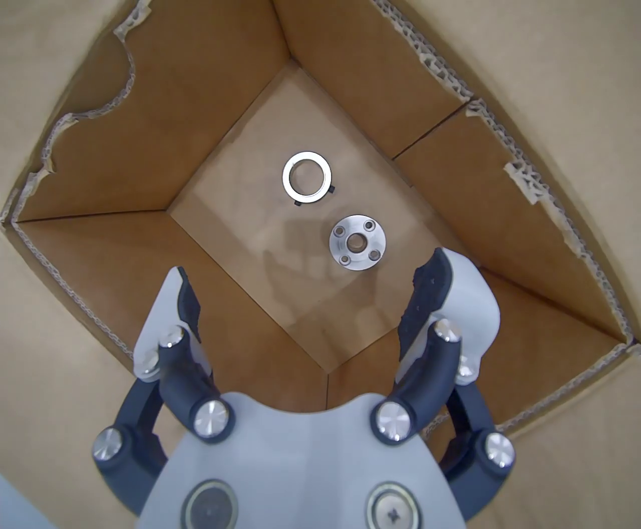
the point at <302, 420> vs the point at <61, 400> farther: the point at <61, 400>
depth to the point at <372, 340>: 0.281 m
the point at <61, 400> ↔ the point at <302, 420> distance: 0.181 m
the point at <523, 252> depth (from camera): 0.148 m
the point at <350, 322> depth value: 0.280 m
